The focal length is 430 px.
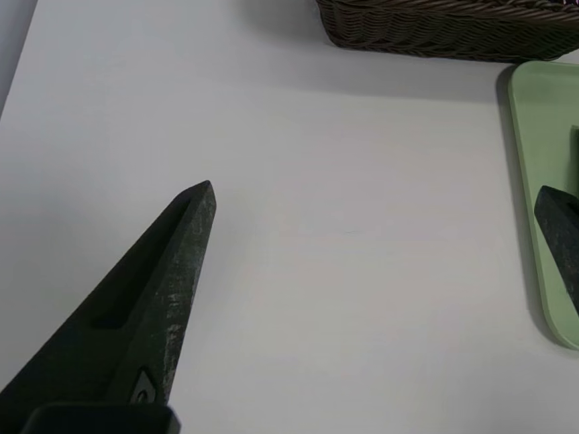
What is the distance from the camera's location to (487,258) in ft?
1.084

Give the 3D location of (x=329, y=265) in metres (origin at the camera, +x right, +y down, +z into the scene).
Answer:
(0.031, 0.037, 0.326)

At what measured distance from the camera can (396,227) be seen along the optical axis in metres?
0.338

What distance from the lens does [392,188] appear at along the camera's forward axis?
0.349m

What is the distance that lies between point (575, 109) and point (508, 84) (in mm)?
71

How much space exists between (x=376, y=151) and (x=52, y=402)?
12.79 inches

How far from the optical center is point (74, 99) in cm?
37.0

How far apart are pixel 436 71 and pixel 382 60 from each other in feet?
0.171

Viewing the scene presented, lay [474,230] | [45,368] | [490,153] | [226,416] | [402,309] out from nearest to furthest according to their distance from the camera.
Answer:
1. [45,368]
2. [226,416]
3. [402,309]
4. [474,230]
5. [490,153]

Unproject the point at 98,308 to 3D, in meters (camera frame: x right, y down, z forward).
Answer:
(-0.034, 0.017, 0.082)

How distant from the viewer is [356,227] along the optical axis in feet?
1.105

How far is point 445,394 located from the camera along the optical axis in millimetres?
296

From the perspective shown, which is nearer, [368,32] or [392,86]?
[368,32]

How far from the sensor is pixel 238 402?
0.294m

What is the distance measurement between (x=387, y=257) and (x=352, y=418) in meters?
0.117

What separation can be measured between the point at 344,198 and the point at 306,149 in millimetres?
53

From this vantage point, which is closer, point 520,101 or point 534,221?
point 534,221

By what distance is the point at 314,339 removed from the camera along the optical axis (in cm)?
30.8

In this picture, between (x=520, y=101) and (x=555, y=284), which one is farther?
(x=520, y=101)

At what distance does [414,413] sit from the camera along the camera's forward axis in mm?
292

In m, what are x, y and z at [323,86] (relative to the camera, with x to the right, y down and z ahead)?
(0.031, -0.115, 0.381)

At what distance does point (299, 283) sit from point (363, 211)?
77 millimetres

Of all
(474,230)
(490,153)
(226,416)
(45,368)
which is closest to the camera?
(45,368)
